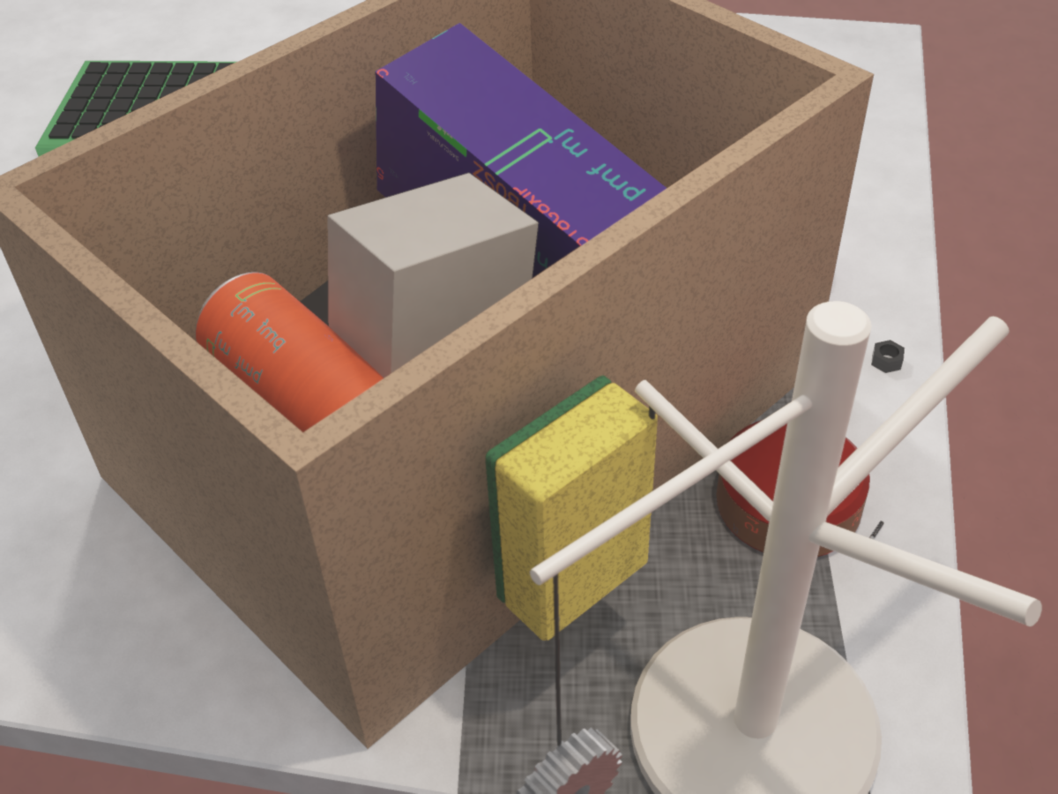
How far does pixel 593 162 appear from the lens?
2.100 feet

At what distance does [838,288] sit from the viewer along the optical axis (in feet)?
2.82

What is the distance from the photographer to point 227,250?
2.356ft

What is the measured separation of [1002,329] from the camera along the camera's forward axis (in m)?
0.53

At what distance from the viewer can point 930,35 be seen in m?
2.82

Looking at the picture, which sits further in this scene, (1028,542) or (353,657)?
(1028,542)

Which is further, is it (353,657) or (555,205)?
(555,205)

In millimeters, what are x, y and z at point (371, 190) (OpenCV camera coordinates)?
(-100, -131, 779)

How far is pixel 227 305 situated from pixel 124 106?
1.572ft

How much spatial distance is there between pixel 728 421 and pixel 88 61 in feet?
2.22

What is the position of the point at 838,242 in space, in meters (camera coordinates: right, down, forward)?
(0.183, -0.091, 0.724)

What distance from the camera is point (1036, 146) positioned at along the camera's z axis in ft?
8.24

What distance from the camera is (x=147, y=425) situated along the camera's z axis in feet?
1.97

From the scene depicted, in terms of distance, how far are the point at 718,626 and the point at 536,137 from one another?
277mm

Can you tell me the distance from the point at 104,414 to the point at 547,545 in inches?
10.52

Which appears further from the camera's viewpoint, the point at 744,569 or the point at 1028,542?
the point at 1028,542

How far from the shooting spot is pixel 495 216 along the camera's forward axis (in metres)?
0.60
